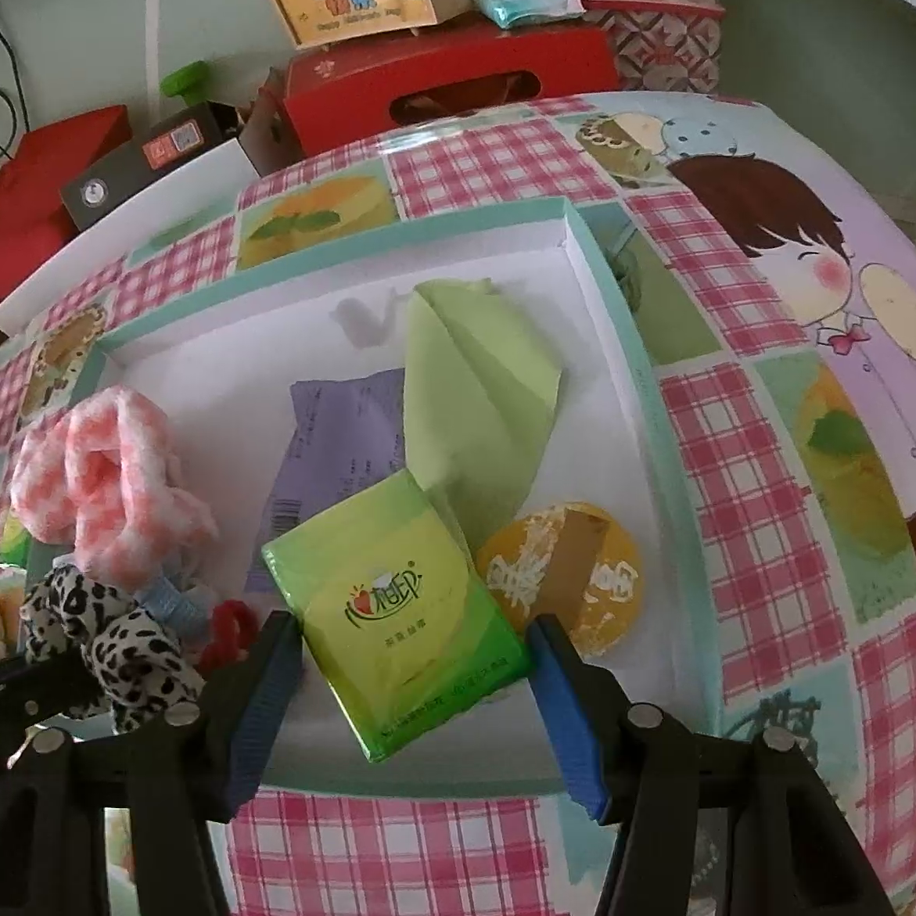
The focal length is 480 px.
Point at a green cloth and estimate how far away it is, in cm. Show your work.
Position in the image: (479, 371)
Opposite edges: (403, 412), (553, 419)
Span in the image = √((553 - 403)² + (419 - 412)²) = 150 px
Real span ≈ 5.6 cm
Distance from the camera = focal length × real span / span in the image = 480 × 5.6 / 150 = 17.9 cm
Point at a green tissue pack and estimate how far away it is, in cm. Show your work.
Position in the image: (409, 640)
Opposite edges: (314, 658), (470, 566)
Span in the image = √((470 - 314)² + (658 - 566)²) = 181 px
Real span ≈ 4.4 cm
Distance from the camera = focal length × real span / span in the image = 480 × 4.4 / 181 = 11.7 cm
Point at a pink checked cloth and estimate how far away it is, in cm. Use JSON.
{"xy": [96, 481], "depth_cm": 19.2}
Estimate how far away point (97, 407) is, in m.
0.172
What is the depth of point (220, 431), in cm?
22.3
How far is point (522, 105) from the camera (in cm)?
28.5
